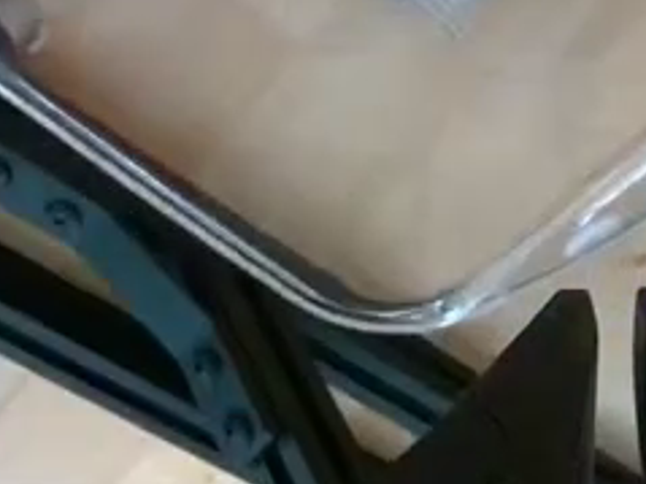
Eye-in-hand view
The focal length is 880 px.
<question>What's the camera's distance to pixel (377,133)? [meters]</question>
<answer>0.251 meters</answer>
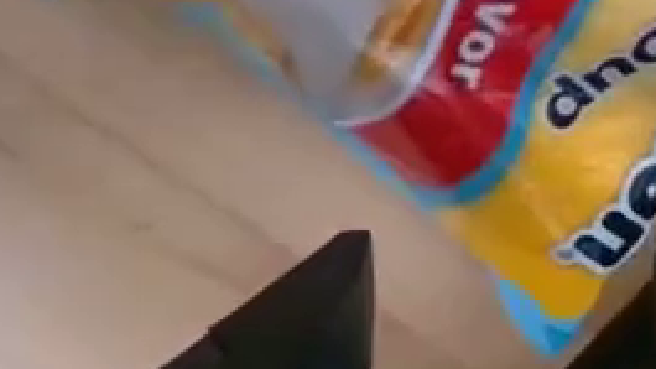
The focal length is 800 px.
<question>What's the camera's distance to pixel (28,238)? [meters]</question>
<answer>0.150 meters</answer>
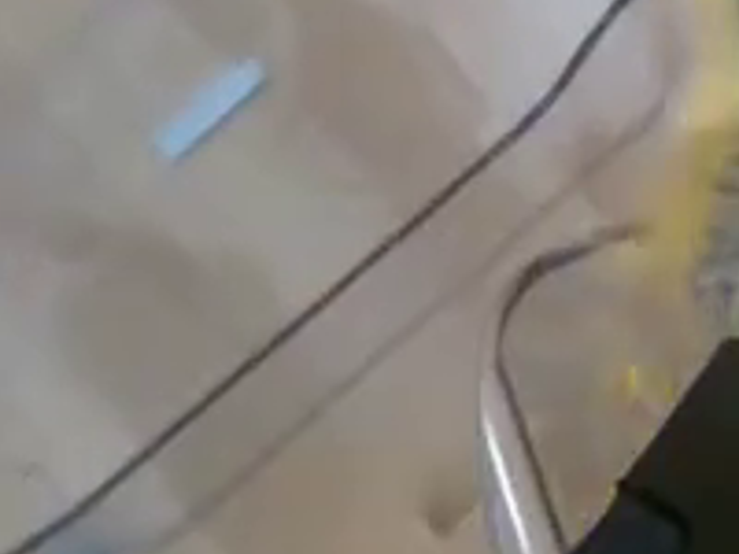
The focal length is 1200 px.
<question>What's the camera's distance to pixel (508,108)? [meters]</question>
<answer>0.356 meters</answer>
